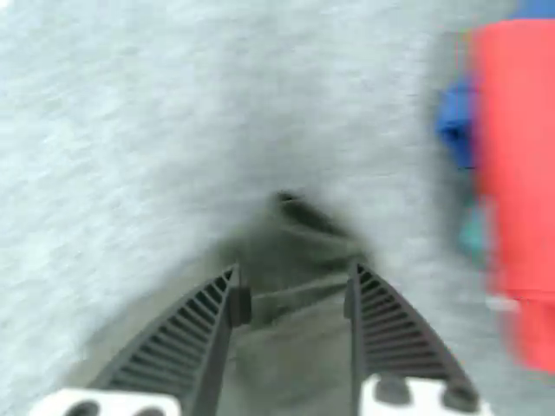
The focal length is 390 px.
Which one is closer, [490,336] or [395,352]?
[395,352]

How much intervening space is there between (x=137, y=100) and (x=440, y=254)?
219 mm

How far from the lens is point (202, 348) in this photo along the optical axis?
9.3 centimetres

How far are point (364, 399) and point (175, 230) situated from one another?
7.56 inches

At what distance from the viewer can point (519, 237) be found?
0.168 metres

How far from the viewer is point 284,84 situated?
26.2cm

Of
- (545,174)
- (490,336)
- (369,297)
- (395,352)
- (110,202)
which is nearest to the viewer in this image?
(395,352)

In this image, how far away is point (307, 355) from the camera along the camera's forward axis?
0.227 metres

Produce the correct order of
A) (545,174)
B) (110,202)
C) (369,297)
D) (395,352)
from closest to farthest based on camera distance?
1. (395,352)
2. (369,297)
3. (545,174)
4. (110,202)

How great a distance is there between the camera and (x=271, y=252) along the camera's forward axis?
0.241 m

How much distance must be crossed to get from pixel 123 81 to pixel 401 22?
0.194 m

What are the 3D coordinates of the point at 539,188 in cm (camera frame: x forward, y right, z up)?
(16.6, 11.2, 0.9)

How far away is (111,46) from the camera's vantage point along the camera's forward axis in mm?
276

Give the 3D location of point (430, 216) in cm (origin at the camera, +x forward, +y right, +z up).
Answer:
(23.9, 9.4, -0.4)

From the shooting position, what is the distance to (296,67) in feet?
0.866

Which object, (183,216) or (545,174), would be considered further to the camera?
(183,216)

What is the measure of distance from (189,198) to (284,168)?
0.211 ft

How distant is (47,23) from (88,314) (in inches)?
8.23

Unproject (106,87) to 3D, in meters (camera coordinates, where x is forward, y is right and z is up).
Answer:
(0.270, -0.116, 0.084)

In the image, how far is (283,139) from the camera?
255mm

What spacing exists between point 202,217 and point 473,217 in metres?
0.165

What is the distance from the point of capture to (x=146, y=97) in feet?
0.876

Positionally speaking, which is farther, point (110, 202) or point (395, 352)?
point (110, 202)
